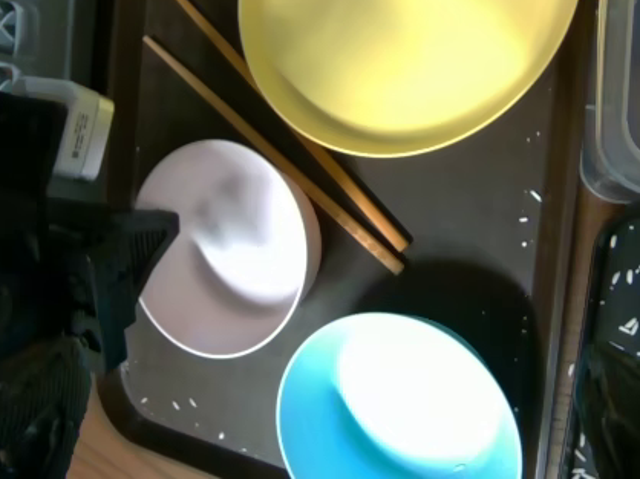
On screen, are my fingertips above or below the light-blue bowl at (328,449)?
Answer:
Above
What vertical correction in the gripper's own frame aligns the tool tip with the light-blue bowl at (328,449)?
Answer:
Down: 6.5 inches
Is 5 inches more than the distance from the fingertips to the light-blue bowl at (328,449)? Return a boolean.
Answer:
False
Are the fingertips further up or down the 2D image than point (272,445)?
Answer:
Up
